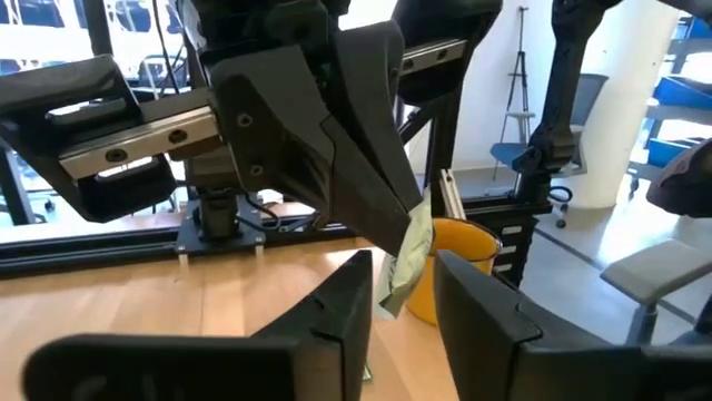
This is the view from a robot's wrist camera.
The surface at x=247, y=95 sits 5 inches from the camera.
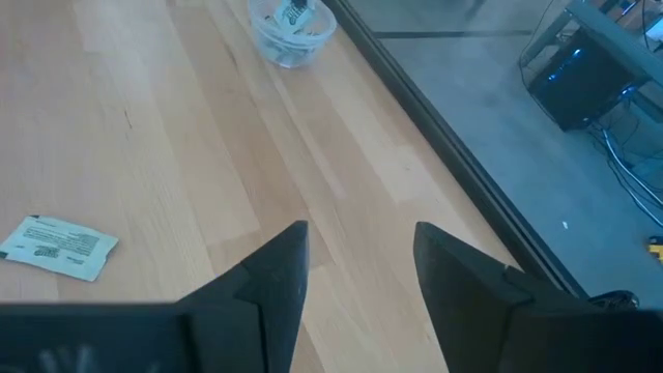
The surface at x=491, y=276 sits 3 inches from the camera.
